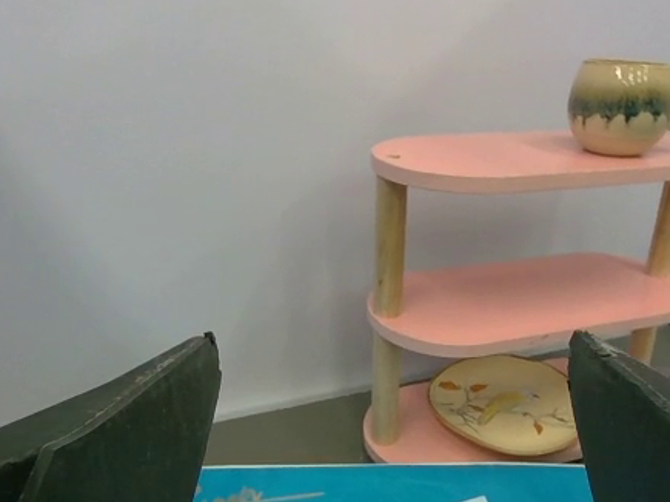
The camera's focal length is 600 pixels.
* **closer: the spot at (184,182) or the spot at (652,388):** spot at (652,388)
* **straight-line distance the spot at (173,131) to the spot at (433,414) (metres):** 0.445
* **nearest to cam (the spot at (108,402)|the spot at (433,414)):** spot at (108,402)
